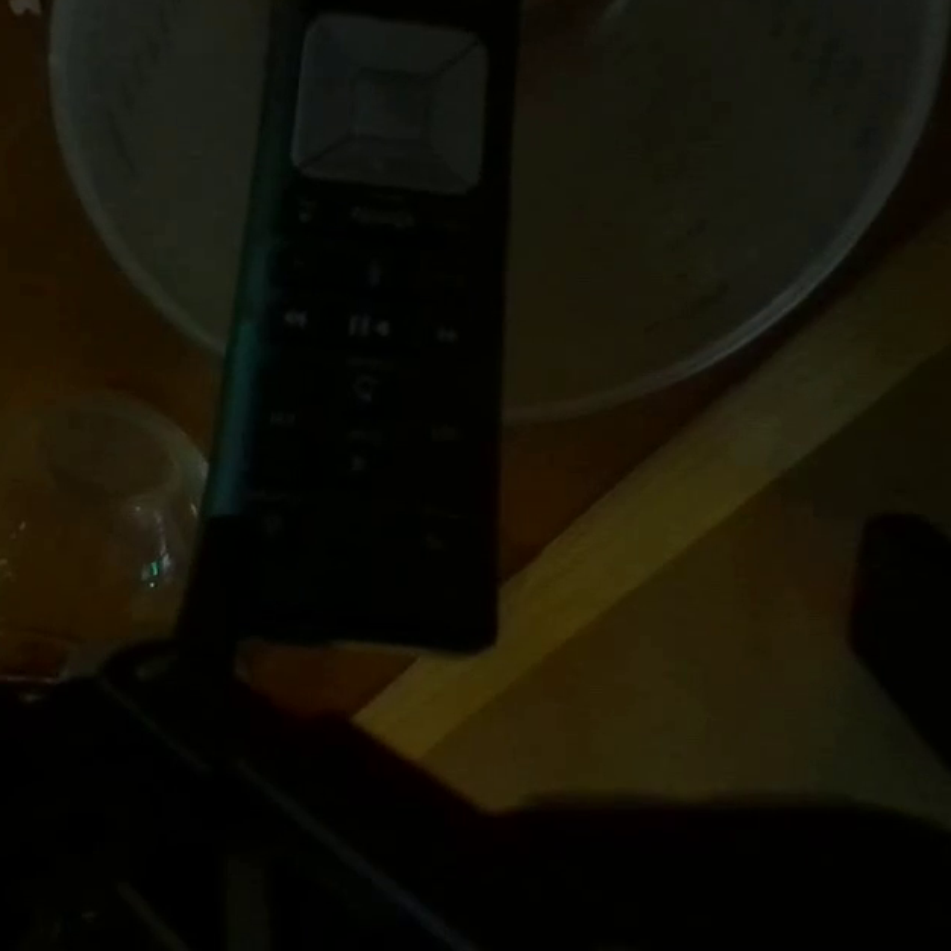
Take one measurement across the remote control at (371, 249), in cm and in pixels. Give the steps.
Physical size ≈ 4.6 cm
Opposite edges: (244, 244), (505, 255)
Size in the image = √((505 − 244)² + (255 − 244)²) = 261 px
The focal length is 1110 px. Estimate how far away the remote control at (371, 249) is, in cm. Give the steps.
Distance from the camera = focal length × physical size / size in the image = 1110 × 4.6 / 261 = 19.6 cm
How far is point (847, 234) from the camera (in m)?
0.192
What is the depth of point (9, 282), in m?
0.347
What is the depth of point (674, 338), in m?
0.212
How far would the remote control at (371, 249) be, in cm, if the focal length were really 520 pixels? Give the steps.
Distance from the camera = focal length × physical size / size in the image = 520 × 4.6 / 261 = 9.2 cm
